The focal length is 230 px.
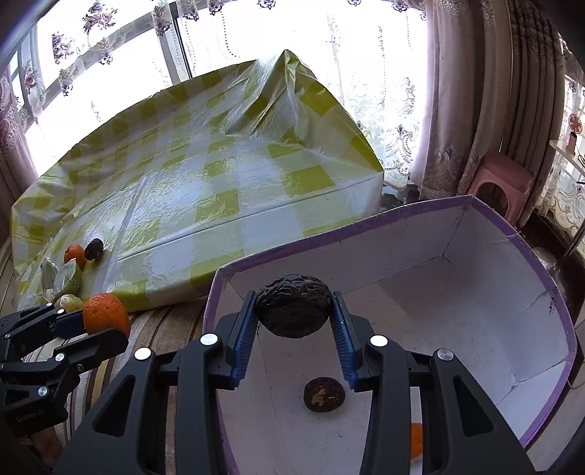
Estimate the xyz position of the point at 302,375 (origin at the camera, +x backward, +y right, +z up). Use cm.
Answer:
(-21.7, 1.0, -14.5)

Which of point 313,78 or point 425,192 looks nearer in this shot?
point 313,78

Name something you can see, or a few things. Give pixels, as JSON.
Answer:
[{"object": "box", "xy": [540, 277]}]

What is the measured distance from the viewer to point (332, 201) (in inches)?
9.21

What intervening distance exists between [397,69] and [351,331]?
100.3 cm

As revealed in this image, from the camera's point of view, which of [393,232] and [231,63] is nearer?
[393,232]

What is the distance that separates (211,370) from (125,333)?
87 millimetres

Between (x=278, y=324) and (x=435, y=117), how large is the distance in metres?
1.037

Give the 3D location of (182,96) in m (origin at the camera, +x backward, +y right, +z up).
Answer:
(-0.519, -0.342, 0.448)

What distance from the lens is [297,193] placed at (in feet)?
0.830

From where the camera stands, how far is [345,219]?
213 millimetres

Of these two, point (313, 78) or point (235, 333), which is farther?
point (313, 78)

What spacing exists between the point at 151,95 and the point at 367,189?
70.8 centimetres

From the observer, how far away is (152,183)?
35.7cm

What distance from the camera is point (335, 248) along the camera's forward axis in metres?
0.211

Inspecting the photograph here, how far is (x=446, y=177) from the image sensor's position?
34.00 inches

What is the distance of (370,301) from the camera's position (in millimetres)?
266

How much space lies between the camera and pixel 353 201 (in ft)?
0.746
